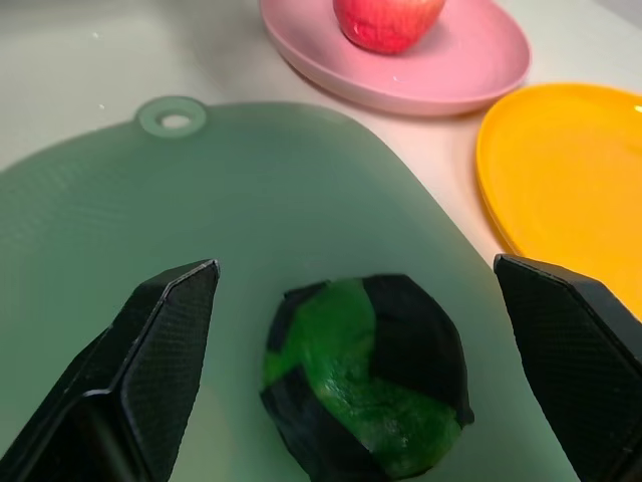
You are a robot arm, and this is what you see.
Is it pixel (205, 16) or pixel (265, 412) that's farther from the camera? pixel (205, 16)
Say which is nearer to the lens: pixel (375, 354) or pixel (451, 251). pixel (375, 354)
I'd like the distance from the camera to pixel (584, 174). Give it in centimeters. approx. 23.7 centimeters
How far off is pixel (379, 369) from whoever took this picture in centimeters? approx. 10.5 centimeters
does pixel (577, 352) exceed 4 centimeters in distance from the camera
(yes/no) yes
